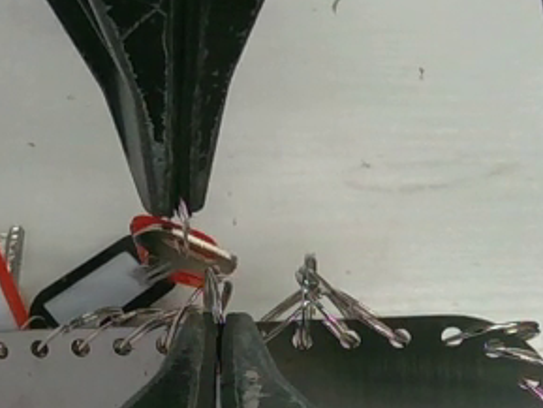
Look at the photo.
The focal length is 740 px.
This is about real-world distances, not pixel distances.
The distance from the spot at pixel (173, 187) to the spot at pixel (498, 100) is 5.4 inches.
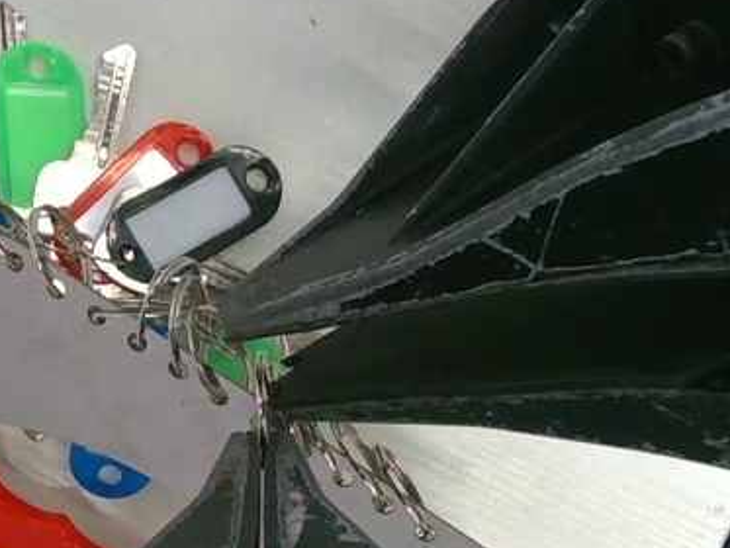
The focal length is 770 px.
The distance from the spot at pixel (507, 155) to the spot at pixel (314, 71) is 4.0 inches.
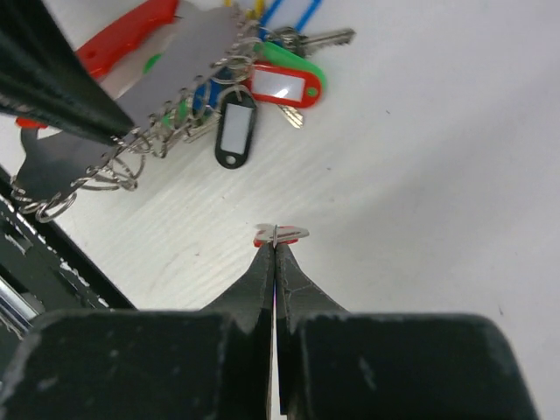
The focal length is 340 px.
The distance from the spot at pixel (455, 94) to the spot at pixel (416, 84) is 1.0 inches.
